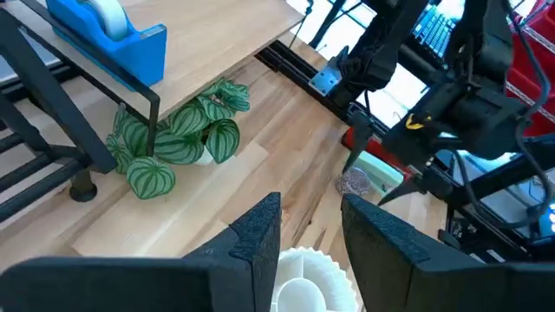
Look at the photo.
| point (263, 214) distance from viewpoint | 3 inches |
| point (59, 87) distance from viewpoint | 9 inches |
| point (337, 149) distance from viewpoint | 24 inches |
| point (373, 248) distance from viewpoint | 3 inches |
| point (96, 77) distance from viewpoint | 11 inches |
| point (344, 293) distance from viewpoint | 13 inches |
| dist point (59, 87) to point (453, 75) | 17 inches |
| depth to point (453, 75) | 15 inches |
